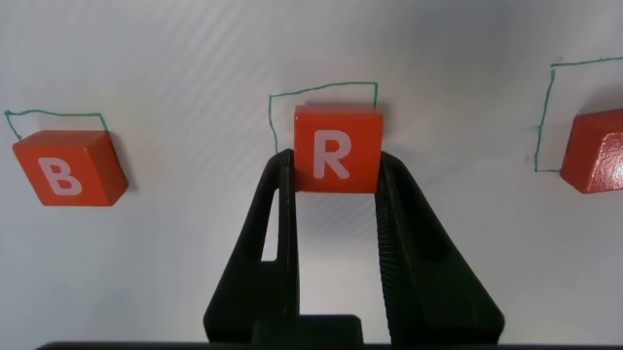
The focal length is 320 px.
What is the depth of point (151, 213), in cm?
15.2
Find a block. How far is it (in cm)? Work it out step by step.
Position in the image: (599, 151)
Opposite edges: (591, 114), (591, 192)
Size in the image = 192 − 114 = 78 px
True size ≈ 3.1 cm
Distance = focal length × true size / size in the image = 320 × 3.1 / 78 = 12.7 cm
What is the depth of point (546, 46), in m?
0.111
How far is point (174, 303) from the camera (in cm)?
18.7
